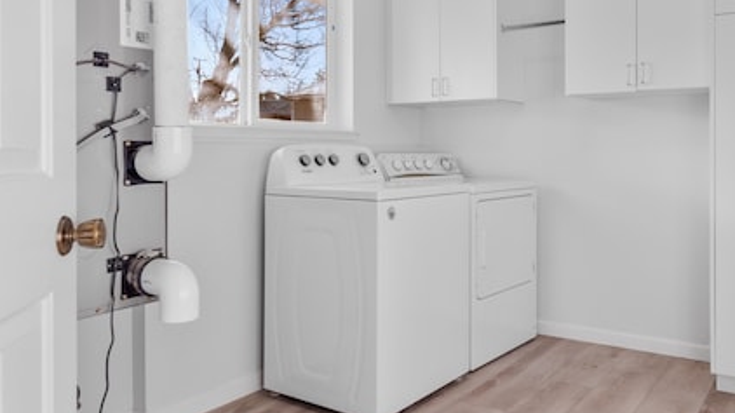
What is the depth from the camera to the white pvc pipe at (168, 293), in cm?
162.5
